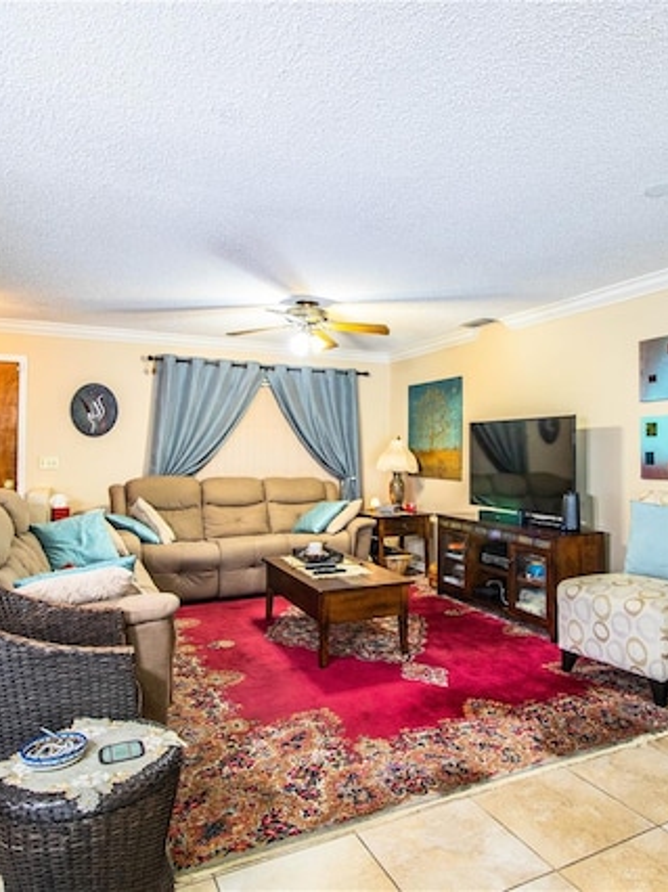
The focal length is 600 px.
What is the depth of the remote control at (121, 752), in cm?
156.7
